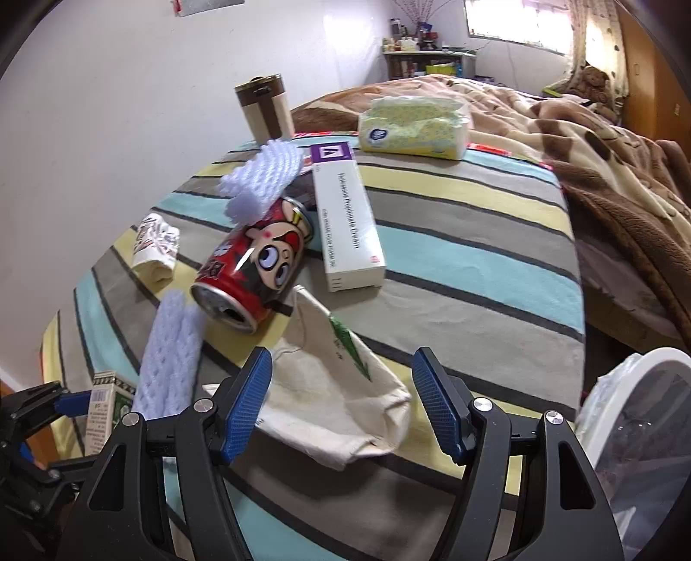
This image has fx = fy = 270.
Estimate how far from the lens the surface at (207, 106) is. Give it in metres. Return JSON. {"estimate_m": 0.952}
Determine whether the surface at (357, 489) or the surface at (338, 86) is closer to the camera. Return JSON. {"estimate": "surface at (357, 489)"}
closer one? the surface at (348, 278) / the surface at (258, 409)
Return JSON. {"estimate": "surface at (258, 409)"}
